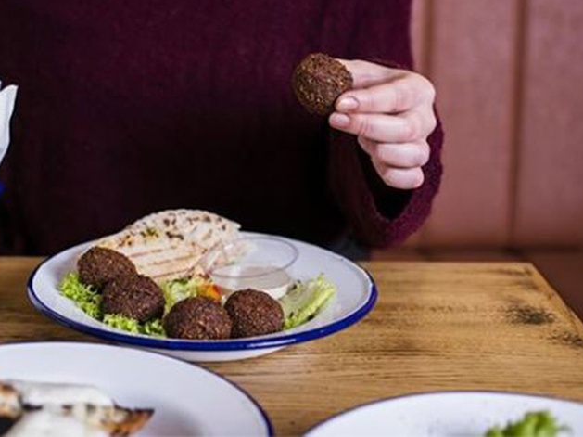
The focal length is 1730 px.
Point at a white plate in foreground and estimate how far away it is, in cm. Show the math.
Position in the image: (220, 350)
Endpoints: (33, 305), (373, 305)
Size in pixels = 373 - 33 = 340 px
True size: about 25.2 cm
Depth = focal length * true size / size in pixels = 1730 * 25.2 / 340 = 128.2 cm
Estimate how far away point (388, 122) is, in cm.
136.4
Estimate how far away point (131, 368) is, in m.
1.140
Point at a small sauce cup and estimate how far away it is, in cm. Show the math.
Position in the image: (251, 264)
Endpoints: (198, 265), (293, 263)
Size in pixels = sqrt((293 - 198)^2 + (265 - 263)^2) = 95 px
True size: about 7.7 cm
Depth = focal length * true size / size in pixels = 1730 * 7.7 / 95 = 140.2 cm
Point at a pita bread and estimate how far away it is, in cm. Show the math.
Position in the image: (171, 240)
Endpoints: (96, 244), (239, 227)
Size in pixels = sqrt((239 - 96)^2 + (244 - 227)^2) = 144 px
True size: about 11.6 cm
Depth = focal length * true size / size in pixels = 1730 * 11.6 / 144 = 139.4 cm
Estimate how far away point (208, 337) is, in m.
1.219
